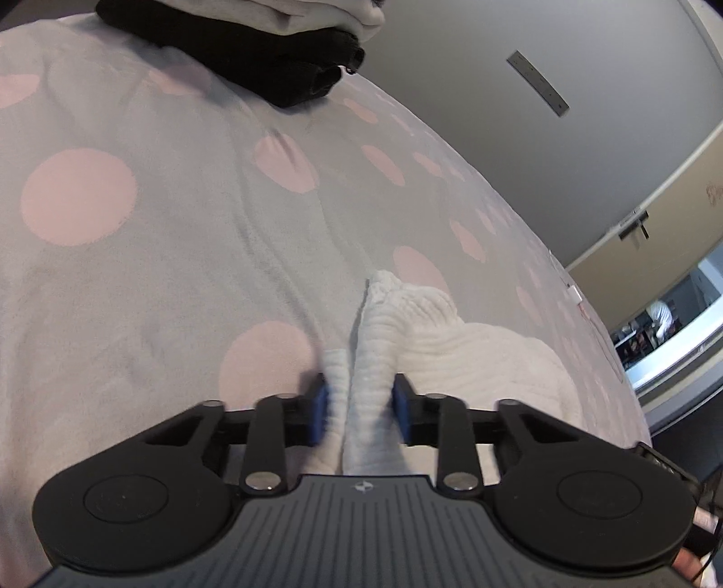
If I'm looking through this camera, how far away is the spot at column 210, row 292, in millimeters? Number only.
149
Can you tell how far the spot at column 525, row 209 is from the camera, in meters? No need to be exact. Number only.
1.81
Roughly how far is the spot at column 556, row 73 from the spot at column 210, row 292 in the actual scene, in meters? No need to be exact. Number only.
2.07
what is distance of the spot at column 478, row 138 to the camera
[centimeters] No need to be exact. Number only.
163
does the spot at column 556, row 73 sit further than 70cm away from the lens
Yes
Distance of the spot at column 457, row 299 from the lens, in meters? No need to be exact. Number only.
0.31
